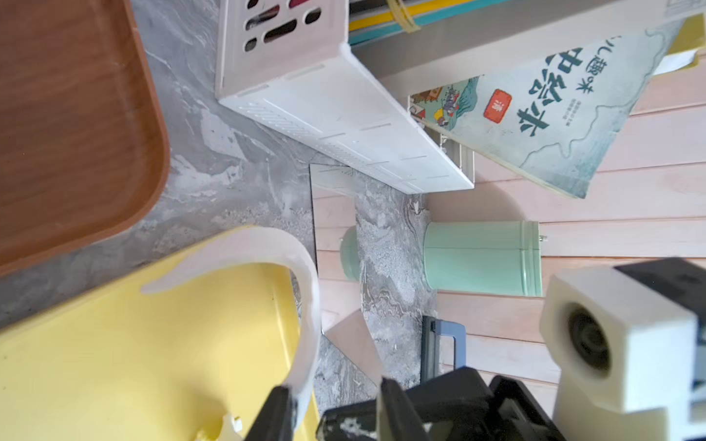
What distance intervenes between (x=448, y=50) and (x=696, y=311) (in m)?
0.14

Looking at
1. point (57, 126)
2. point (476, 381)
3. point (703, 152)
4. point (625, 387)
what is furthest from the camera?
point (703, 152)

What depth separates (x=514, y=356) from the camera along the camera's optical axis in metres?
0.60

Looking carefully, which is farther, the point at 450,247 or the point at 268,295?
the point at 450,247

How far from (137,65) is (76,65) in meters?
0.02

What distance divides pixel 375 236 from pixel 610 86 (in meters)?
0.23

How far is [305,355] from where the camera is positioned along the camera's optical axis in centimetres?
10.7

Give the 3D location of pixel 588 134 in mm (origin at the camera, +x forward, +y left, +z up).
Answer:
(246, -170, 59)

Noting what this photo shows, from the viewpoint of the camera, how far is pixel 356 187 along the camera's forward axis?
0.34 m

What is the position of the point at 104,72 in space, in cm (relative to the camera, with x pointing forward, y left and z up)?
(13.2, 10.6, 5.9)

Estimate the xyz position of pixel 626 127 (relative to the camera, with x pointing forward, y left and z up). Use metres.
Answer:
(0.471, -0.377, 0.121)

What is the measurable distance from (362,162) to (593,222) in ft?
1.34

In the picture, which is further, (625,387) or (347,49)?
(347,49)

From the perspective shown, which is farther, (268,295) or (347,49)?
(268,295)

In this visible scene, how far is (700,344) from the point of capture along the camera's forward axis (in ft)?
0.29

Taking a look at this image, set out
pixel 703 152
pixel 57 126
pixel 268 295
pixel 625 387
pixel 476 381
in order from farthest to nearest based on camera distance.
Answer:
pixel 703 152, pixel 268 295, pixel 476 381, pixel 57 126, pixel 625 387

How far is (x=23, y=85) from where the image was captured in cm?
11.0

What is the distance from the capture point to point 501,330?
23.71 inches

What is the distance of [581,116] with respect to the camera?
0.802 ft

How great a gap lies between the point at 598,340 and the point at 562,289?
1.6cm

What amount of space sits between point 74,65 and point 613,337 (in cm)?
20.4

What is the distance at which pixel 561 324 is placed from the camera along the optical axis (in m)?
0.12

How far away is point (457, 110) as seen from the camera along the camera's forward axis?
0.810ft
